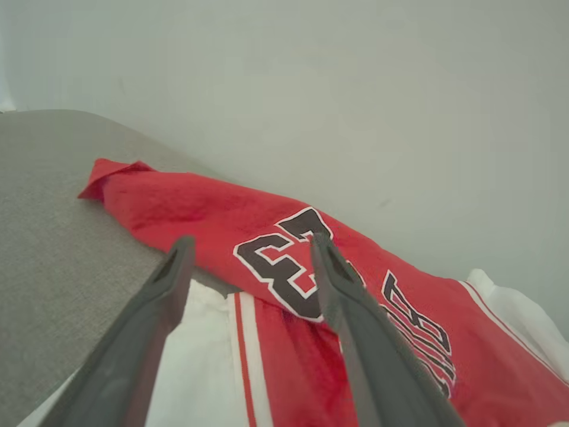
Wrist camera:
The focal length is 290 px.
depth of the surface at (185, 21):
501 millimeters
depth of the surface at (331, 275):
89 millimeters
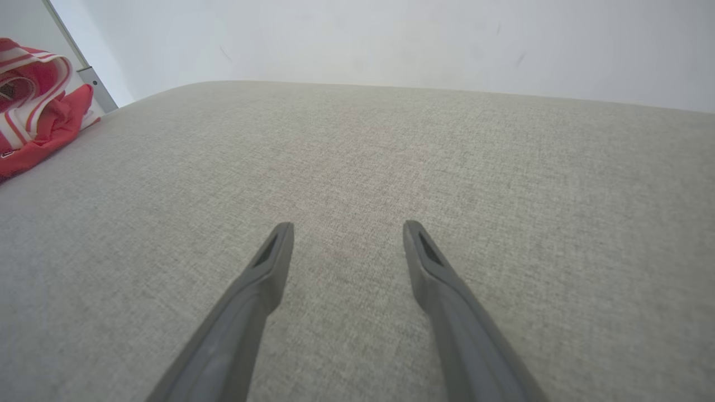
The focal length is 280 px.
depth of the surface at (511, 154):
151 millimeters
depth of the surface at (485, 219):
116 millimeters
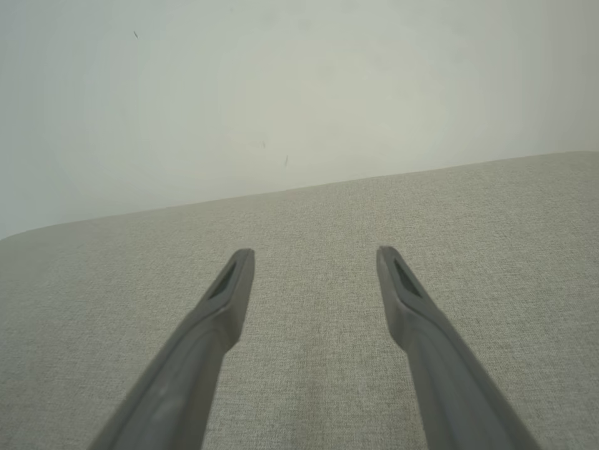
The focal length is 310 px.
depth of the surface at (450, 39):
461 millimeters
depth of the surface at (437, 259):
238 millimeters
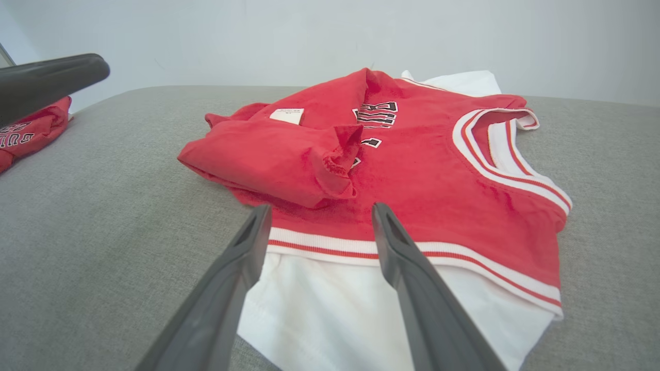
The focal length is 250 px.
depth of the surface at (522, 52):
434 millimeters
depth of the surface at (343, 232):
169 millimeters
